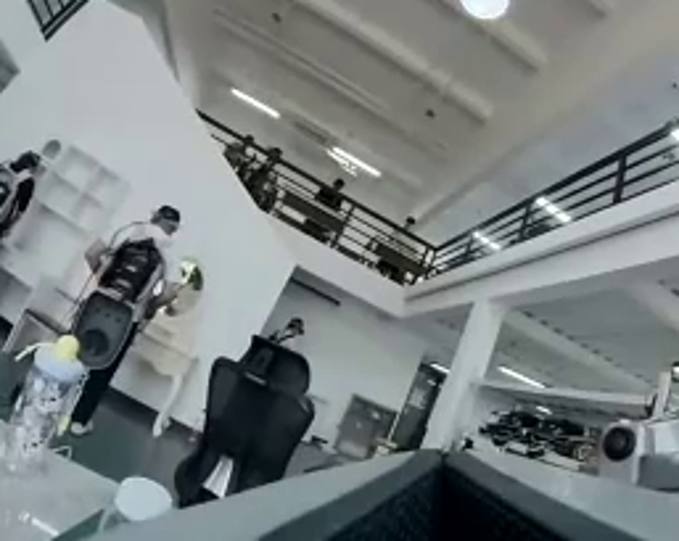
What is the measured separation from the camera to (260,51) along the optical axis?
7.916m

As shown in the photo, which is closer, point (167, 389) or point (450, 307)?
point (167, 389)

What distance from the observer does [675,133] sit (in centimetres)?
232.1

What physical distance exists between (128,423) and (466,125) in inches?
270.58

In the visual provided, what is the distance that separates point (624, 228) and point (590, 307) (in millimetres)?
1574

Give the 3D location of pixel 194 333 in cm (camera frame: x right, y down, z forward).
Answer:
(-147.1, 63.3, 406.7)

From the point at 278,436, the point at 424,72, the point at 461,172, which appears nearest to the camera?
the point at 278,436

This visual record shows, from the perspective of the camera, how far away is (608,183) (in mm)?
3119

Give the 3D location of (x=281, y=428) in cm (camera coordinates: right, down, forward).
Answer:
(-25.4, 65.0, 163.0)

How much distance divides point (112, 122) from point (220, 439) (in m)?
3.826

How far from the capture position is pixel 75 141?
12.897 ft

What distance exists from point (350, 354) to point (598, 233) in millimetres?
4779

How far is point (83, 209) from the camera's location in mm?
3813

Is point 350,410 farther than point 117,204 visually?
Yes

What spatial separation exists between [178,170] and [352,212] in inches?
123.52

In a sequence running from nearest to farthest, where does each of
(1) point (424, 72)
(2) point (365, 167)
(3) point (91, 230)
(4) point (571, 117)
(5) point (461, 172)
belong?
(3) point (91, 230)
(4) point (571, 117)
(1) point (424, 72)
(5) point (461, 172)
(2) point (365, 167)

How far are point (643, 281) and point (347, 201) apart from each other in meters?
5.031

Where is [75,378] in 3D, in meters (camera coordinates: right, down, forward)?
(-0.441, 0.176, 0.627)

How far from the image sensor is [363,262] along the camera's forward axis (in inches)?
257.54

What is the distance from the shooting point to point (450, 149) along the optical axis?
773.4 centimetres

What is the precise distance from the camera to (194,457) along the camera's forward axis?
1.752m

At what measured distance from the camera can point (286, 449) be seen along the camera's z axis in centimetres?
163.2
